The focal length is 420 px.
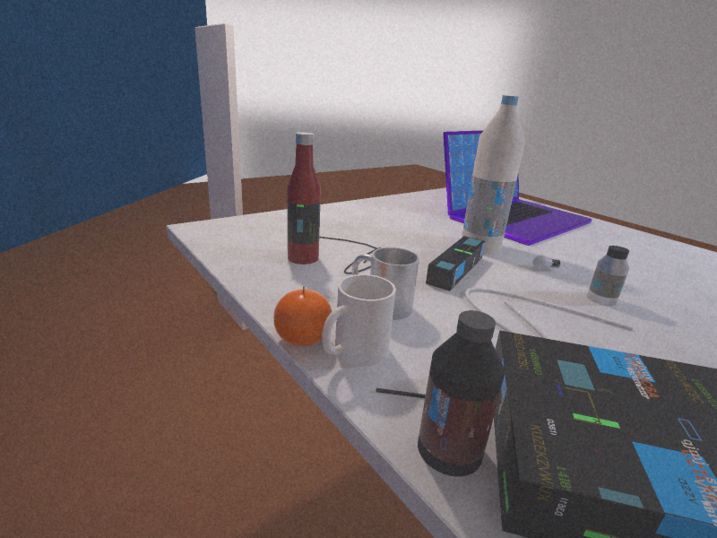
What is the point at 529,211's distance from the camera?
1186 mm

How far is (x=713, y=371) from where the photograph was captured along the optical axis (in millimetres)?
453

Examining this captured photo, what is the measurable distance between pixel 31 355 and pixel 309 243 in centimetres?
177.5

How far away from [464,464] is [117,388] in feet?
5.652

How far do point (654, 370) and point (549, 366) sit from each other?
0.114 metres

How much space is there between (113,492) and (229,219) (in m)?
0.964

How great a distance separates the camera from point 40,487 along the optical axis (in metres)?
1.284

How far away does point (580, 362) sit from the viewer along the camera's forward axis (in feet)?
1.483

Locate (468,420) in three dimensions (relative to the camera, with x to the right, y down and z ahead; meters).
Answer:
(0.092, 0.128, 0.353)

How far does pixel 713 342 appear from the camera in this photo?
625 millimetres

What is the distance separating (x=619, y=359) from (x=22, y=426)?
186.0cm

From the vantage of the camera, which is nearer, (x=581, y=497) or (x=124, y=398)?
(x=581, y=497)

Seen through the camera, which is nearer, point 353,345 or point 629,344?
point 353,345

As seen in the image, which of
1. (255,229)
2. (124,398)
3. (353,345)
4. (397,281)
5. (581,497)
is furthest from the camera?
(124,398)

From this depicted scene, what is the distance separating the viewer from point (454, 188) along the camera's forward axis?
1.104m

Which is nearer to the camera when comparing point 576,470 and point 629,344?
point 576,470

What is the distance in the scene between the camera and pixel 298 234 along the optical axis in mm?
759

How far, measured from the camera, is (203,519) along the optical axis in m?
1.226

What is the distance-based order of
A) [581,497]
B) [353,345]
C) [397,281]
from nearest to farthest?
[581,497], [353,345], [397,281]

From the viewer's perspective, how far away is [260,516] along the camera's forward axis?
4.091 ft

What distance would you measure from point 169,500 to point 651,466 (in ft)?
4.439

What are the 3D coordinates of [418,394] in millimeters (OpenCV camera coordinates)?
(68, 141, 471)

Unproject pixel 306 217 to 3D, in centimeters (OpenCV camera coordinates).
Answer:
(-9.3, -9.2, 74.6)
